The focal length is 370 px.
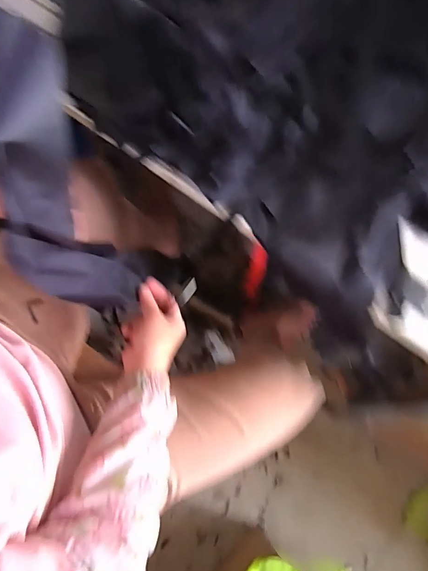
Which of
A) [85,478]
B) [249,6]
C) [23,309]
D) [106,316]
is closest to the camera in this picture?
[85,478]

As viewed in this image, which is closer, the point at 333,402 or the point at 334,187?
the point at 334,187

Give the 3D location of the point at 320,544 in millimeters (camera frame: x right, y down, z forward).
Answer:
(304, 746, 1014)

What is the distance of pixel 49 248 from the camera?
11.03 inches

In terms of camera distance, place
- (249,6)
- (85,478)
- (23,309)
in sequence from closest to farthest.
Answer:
(85,478), (249,6), (23,309)

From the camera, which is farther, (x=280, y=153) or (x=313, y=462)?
(x=313, y=462)

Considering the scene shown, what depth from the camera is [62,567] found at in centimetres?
24.4

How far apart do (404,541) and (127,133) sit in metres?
1.215

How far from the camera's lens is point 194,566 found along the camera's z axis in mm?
932

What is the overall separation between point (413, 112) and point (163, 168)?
31.0 centimetres

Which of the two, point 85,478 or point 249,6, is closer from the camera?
point 85,478

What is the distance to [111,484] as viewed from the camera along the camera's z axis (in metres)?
0.338

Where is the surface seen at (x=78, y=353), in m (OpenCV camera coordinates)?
(-0.230, 0.116, 0.598)

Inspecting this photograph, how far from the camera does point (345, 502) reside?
1.039 metres

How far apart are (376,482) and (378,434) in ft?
0.484

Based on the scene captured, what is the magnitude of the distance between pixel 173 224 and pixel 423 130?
0.696 m

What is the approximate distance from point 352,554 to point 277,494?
24.9 centimetres

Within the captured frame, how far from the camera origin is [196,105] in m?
0.478

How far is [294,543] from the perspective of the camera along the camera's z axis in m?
1.021

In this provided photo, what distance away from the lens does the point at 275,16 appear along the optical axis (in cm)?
48.1

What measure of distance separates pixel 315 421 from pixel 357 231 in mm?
750

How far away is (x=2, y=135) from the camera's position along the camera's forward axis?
246 mm

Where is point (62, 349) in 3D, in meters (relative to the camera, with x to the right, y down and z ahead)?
(-0.244, 0.103, 0.565)
